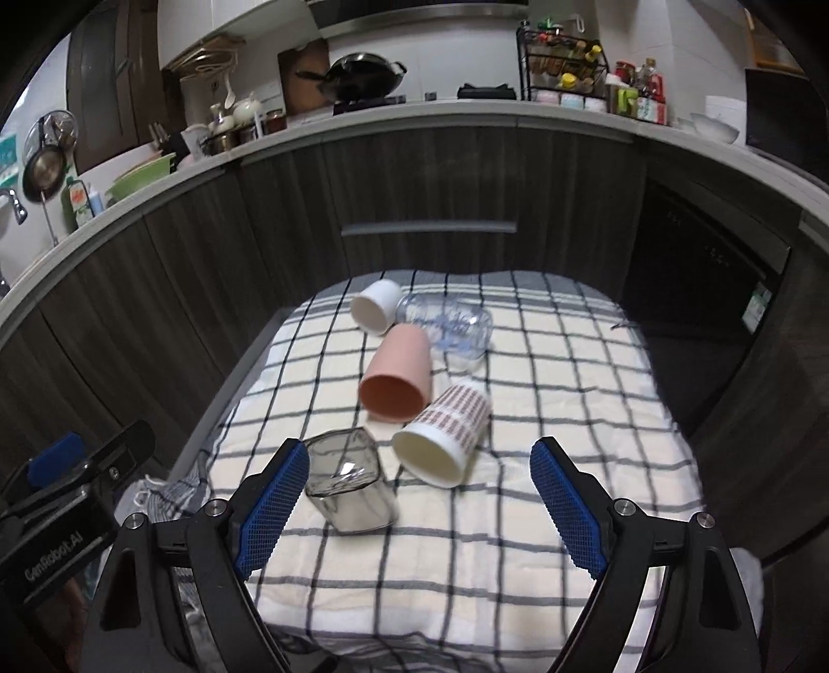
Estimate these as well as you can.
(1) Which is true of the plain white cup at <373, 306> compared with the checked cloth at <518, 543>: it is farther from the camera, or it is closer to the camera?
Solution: farther
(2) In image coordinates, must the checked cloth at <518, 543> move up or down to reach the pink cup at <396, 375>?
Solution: up
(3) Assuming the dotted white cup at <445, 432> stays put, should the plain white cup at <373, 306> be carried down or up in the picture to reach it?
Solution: down
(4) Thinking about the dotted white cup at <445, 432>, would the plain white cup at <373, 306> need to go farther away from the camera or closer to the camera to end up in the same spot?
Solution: closer
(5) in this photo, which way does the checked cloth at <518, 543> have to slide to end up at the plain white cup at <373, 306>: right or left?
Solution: left
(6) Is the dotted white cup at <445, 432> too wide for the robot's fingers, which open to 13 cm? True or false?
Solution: False.
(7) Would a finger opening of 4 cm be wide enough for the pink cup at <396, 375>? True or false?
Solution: False.
